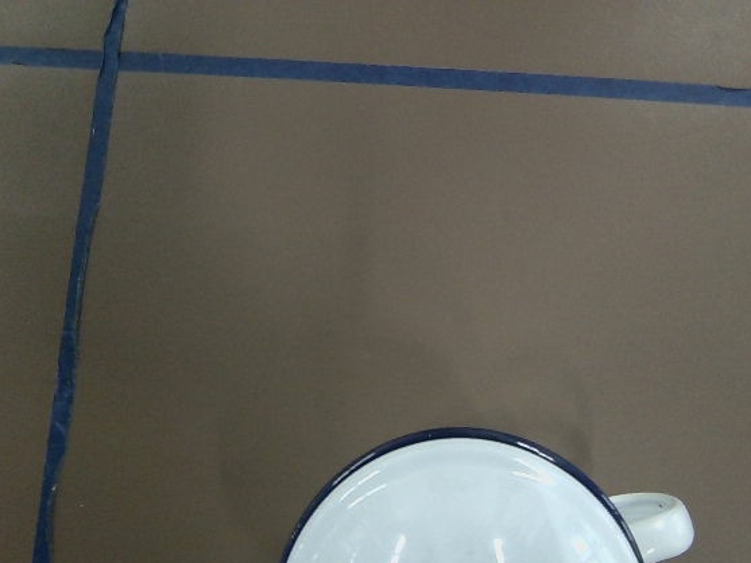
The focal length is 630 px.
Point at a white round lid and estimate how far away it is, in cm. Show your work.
Location: (461, 538)
Opposite edges: (293, 538), (631, 538)
Size in pixels = 631 − 293 = 338 px
Real size ≈ 10.6 cm
Distance = focal length × real size / size in pixels = 630 × 10.6 / 338 = 19.8 cm
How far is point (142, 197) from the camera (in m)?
0.300
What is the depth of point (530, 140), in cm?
29.7
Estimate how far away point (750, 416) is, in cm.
28.3
